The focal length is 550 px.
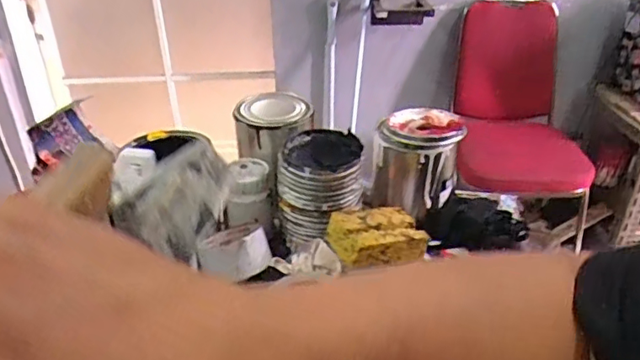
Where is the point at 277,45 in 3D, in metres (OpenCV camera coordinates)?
(-0.160, -0.504, 2.076)

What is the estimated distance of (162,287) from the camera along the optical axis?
0.176m

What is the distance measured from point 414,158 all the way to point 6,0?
1856 mm

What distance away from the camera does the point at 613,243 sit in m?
1.958

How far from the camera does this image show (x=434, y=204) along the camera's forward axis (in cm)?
75.0

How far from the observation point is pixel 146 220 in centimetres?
24.1

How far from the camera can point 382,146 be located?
718mm

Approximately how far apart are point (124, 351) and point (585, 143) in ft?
6.468

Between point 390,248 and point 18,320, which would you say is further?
point 390,248

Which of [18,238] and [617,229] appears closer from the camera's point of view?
[18,238]

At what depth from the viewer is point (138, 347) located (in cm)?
15.5

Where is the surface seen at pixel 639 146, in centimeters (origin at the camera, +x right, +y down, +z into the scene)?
(105.8, -11.0, 183.6)

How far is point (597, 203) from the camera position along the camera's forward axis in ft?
6.561

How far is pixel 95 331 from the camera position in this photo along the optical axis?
150 mm

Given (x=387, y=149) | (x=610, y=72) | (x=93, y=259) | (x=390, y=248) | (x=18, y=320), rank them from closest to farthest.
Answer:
(x=18, y=320) < (x=93, y=259) < (x=390, y=248) < (x=387, y=149) < (x=610, y=72)

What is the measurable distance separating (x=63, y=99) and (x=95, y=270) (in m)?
2.348

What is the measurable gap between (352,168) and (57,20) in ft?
6.275

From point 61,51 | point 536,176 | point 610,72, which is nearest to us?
point 536,176

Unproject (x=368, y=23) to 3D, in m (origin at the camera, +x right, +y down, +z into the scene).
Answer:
(0.166, -0.535, 1.897)

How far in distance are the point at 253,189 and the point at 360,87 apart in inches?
57.46

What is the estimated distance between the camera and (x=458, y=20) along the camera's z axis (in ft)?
6.292

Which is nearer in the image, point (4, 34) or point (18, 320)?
point (18, 320)

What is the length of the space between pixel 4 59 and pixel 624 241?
2.283 m
